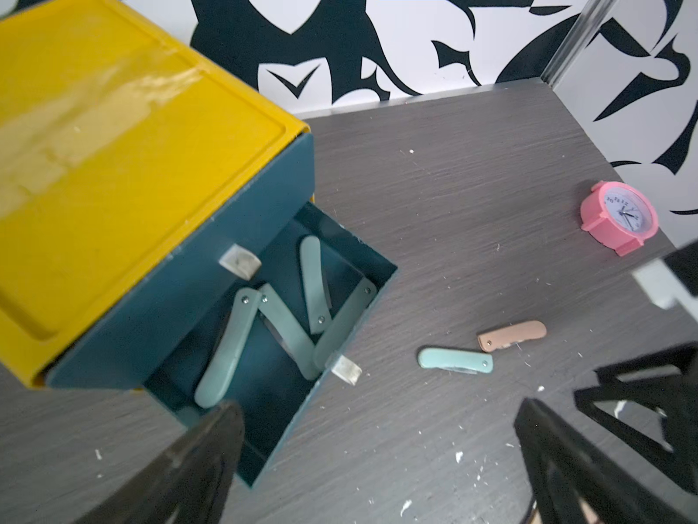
camera to the spot at pixel (250, 244) distance pls
A: 0.221 metres
B: 0.453 metres
C: 0.929 metres
A
camera to the spot at pixel (228, 91) longer than camera to the yellow plastic box seen at (107, 158)?
A: No
B: Yes
B
I need the depth offset of the spot at pixel (227, 193) relative to the spot at pixel (607, 488), please.
A: 0.065 metres
B: 0.120 metres
C: 0.035 metres
D: 0.221 metres
B
